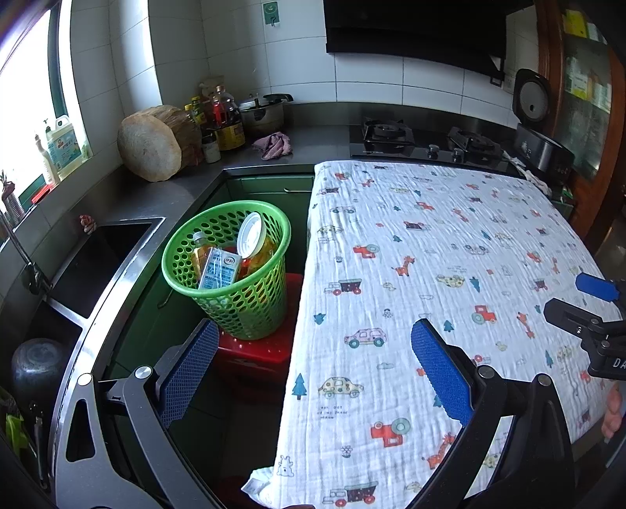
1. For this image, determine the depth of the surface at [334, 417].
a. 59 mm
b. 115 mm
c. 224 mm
c.
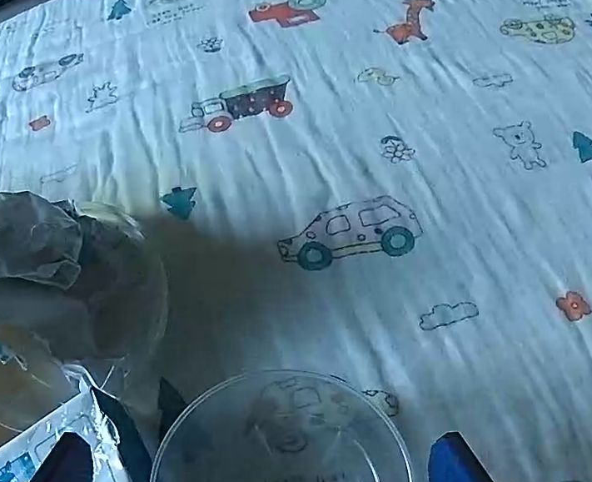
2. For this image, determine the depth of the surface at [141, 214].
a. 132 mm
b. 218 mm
b.
